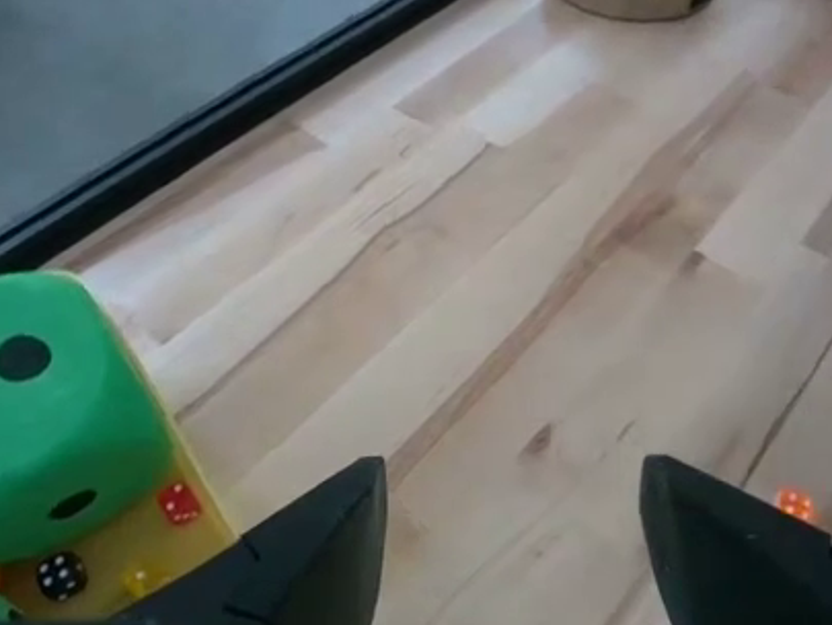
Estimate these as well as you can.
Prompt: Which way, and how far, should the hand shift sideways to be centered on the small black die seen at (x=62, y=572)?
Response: left by 17.0 cm

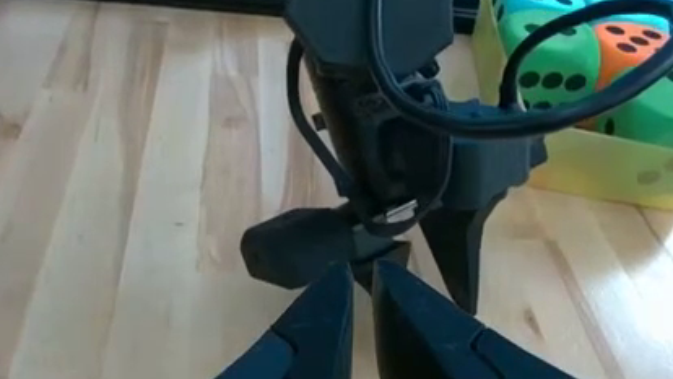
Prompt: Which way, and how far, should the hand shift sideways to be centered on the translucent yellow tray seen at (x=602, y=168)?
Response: right by 20.5 cm

